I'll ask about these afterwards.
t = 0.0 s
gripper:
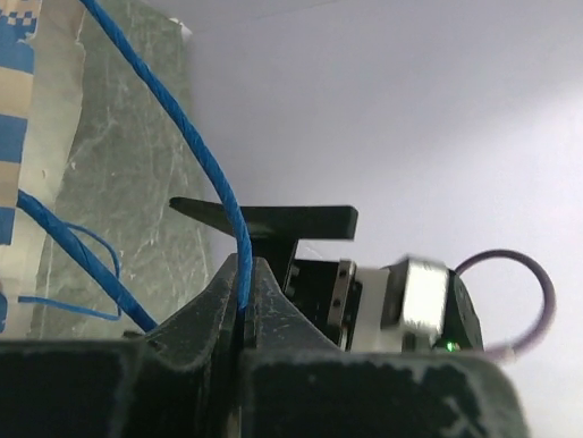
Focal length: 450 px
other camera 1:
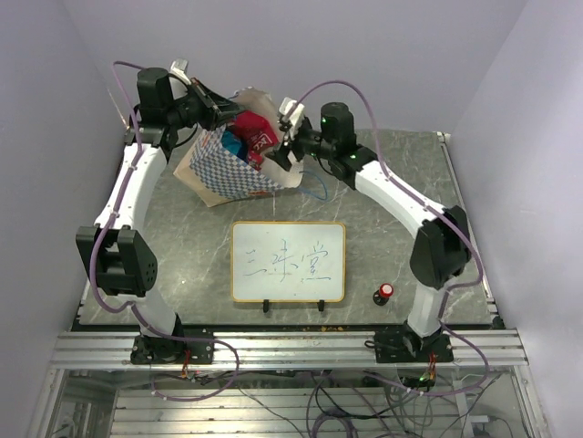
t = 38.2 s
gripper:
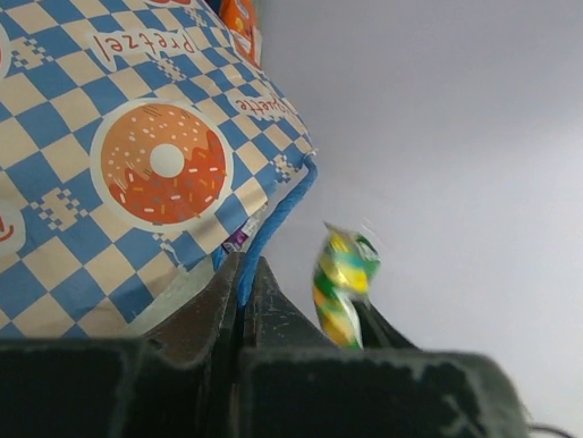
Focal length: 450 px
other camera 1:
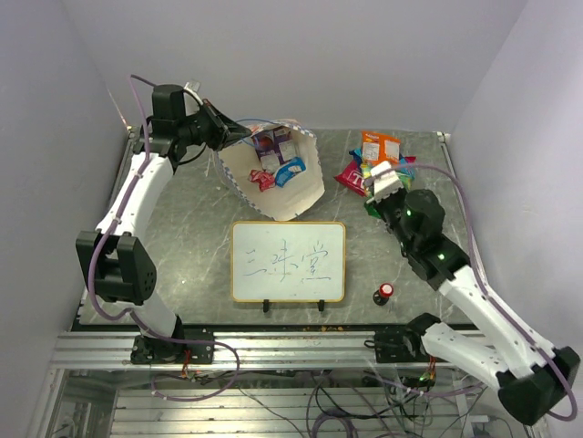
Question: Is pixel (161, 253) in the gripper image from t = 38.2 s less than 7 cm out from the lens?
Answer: No.

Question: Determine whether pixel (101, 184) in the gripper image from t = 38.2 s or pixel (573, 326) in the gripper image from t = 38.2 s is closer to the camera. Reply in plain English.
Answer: Looking at pixel (101, 184) in the gripper image from t = 38.2 s and pixel (573, 326) in the gripper image from t = 38.2 s, the camera sits closer to pixel (101, 184) in the gripper image from t = 38.2 s.

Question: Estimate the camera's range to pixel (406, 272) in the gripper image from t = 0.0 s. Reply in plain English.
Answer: The distance between the lens and pixel (406, 272) in the gripper image from t = 0.0 s is 25.7 cm.

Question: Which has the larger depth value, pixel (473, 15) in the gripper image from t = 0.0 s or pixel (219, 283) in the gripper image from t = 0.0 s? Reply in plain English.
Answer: Between pixel (473, 15) in the gripper image from t = 0.0 s and pixel (219, 283) in the gripper image from t = 0.0 s, the more distant from the lens is pixel (473, 15) in the gripper image from t = 0.0 s.

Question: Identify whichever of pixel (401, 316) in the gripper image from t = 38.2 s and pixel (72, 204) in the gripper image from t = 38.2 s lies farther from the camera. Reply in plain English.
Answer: Of pixel (401, 316) in the gripper image from t = 38.2 s and pixel (72, 204) in the gripper image from t = 38.2 s, the one farther from the camera is pixel (401, 316) in the gripper image from t = 38.2 s.

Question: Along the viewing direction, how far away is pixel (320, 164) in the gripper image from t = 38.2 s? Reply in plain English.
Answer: From the look of it, pixel (320, 164) in the gripper image from t = 38.2 s is 87.3 cm from the camera.

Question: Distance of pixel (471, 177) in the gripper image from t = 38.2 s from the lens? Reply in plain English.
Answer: Pixel (471, 177) in the gripper image from t = 38.2 s is at a depth of 77.6 cm.

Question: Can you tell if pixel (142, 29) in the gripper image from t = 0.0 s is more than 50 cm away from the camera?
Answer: Yes.

